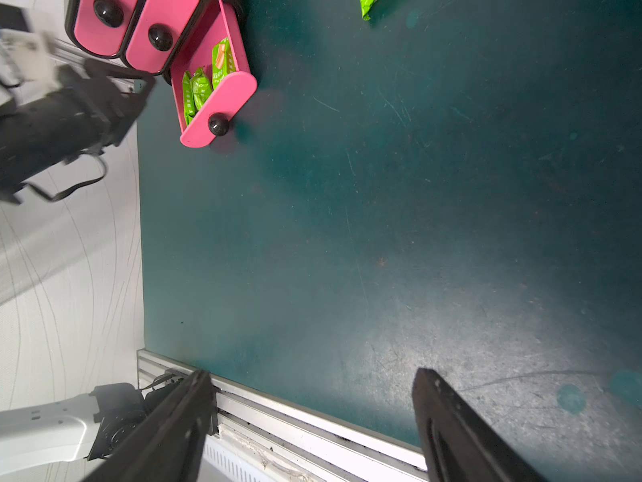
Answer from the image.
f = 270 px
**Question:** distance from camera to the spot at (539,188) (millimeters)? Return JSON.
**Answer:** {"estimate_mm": 189}

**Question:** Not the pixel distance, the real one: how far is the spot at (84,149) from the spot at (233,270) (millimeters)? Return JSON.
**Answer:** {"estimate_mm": 225}

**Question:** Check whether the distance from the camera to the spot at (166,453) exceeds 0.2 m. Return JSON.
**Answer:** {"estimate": false}

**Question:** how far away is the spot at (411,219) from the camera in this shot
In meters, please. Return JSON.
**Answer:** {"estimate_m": 0.241}

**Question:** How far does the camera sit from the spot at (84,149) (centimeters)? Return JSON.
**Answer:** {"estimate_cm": 26.2}

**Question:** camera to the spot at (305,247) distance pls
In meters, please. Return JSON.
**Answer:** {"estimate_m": 0.318}

